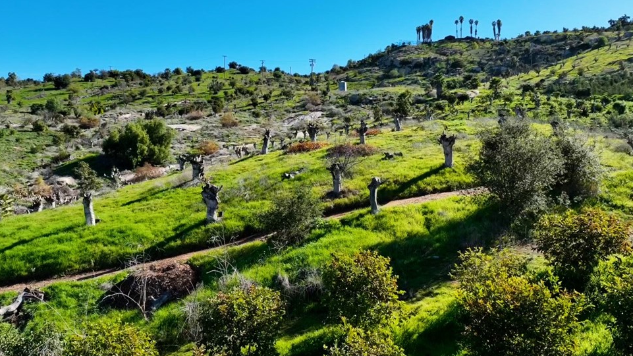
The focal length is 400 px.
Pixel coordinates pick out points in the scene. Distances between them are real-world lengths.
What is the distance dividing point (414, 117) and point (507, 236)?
47.9m

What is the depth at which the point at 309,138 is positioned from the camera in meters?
50.6

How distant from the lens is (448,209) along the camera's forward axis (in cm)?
2304

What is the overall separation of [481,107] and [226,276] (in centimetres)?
6043

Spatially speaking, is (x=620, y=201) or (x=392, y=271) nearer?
(x=392, y=271)

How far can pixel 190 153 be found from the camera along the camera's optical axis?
196ft

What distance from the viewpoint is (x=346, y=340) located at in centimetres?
1117

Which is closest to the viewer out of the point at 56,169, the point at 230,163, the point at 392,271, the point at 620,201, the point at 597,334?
the point at 597,334

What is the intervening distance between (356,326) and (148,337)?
6663 mm

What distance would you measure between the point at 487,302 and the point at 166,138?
5592 cm

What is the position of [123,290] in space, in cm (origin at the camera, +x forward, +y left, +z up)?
(1897, 919, -533)

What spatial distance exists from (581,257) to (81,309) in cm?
2073

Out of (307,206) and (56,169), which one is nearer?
(307,206)

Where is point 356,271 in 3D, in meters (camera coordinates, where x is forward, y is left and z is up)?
(13.63, -1.34, -3.16)

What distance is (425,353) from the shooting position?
1337cm

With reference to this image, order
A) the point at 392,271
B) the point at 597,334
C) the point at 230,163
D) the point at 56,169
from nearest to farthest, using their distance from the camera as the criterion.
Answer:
the point at 597,334 → the point at 392,271 → the point at 230,163 → the point at 56,169

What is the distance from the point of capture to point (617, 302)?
1003 cm

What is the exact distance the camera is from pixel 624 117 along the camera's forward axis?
52.4 metres

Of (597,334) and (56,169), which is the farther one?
(56,169)

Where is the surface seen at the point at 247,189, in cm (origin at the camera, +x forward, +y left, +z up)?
(2823, 495, -80)

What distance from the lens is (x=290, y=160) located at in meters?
34.4

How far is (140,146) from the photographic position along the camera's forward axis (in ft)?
180

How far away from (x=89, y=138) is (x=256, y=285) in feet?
210
